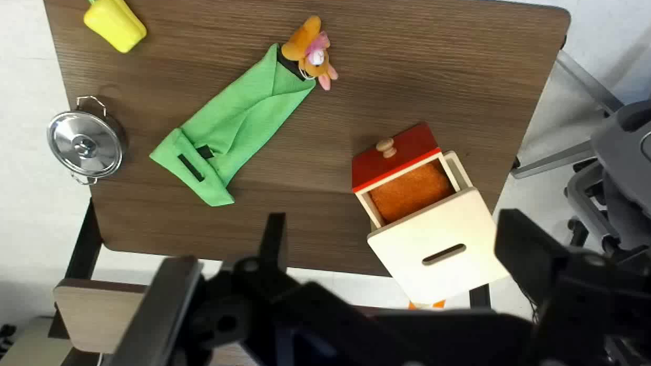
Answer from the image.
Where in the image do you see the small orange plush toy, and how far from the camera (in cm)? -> 310,53, 44.6 cm
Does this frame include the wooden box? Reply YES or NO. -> YES
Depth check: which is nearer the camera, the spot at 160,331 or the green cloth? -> spot at 160,331
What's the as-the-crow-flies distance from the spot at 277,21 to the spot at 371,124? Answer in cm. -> 17.8
